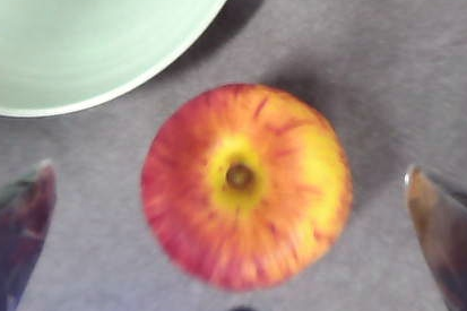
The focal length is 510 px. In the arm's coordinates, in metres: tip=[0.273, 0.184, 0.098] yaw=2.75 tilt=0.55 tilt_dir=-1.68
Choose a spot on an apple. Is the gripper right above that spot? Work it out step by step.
Apple: pixel (247, 184)
Spot straight below the gripper: (248, 176)
Gap right in the image ≈ -0.001 m
Gap up in the image ≈ -0.003 m
Image right, in the arm's axes = (cos(yaw), sin(yaw)) = (cos(2.75), sin(2.75)) = (-0.924, 0.382)
Image up, in the arm's axes = (-sin(yaw), cos(yaw)) = (-0.382, -0.924)
Move = gap right × image right + gap up × image up = -0.001 × (-0.924, 0.382) + (-0.003) × (-0.382, -0.924) = (0.002, 0.002) m
Goal = tip + move = (0.273, 0.184) + (0.002, 0.002) = (0.275, 0.186) m
Length of the move = √(0.002² + 0.002²) = 0.003 m
Lined up (within 0.02 m)? 0.003 < 0.02, so yes
